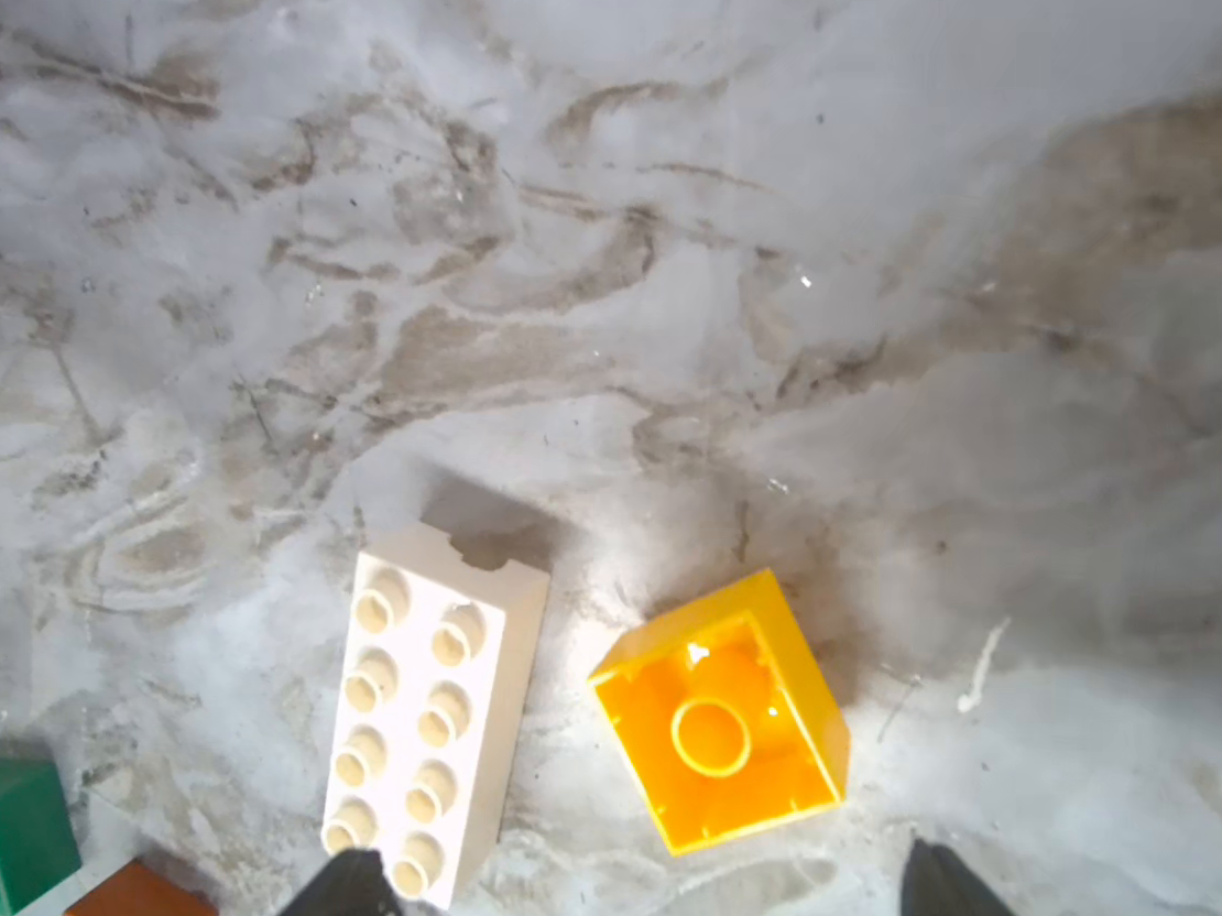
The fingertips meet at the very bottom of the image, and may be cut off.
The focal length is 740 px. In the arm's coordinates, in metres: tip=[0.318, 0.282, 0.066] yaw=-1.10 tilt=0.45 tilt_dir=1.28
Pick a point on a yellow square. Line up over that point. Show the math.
Yellow square: at (716, 712)
Going straight down, the gripper lands at: (704, 778)
Offset right in the image: about 0.001 m
Offset up in the image: about 0.009 m
Image right, in the arm's axes = (cos(yaw), sin(yaw)) = (cos(-1.10), sin(-1.10)) = (0.454, -0.891)
Image up, in the arm's axes = (-sin(yaw), cos(yaw)) = (0.891, 0.454)
Move = offset right * image right + offset up * image up = 0.001 * (0.454, -0.891) + 0.009 * (0.891, 0.454) = (0.008, 0.003) m
Goal = tip + move = (0.318, 0.282) + (0.008, 0.003) = (0.326, 0.285) m
Distance to move = sqrt(0.008^2 + 0.003^2) = 0.009 m
Lined up already (within 0.02 m)? 0.009 < 0.02, so yes
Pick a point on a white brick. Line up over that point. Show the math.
White brick: at (435, 712)
Going straight down, the gripper lands at: (704, 778)
Offset right in the image: about -0.051 m
Offset up in the image: about 0.002 m
Image right, in the arm's axes = (cos(yaw), sin(yaw)) = (cos(-1.10), sin(-1.10)) = (0.454, -0.891)
Image up, in the arm's axes = (-sin(yaw), cos(yaw)) = (0.891, 0.454)
Move = offset right * image right + offset up * image up = -0.051 * (0.454, -0.891) + 0.002 * (0.891, 0.454) = (-0.021, 0.046) m
Goal = tip + move = (0.318, 0.282) + (-0.021, 0.046) = (0.297, 0.328) m
Distance to move = sqrt((-0.021)^2 + 0.046^2) = 0.051 m
Lined up already (within 0.02 m)? 0.051 >= 0.02, so no
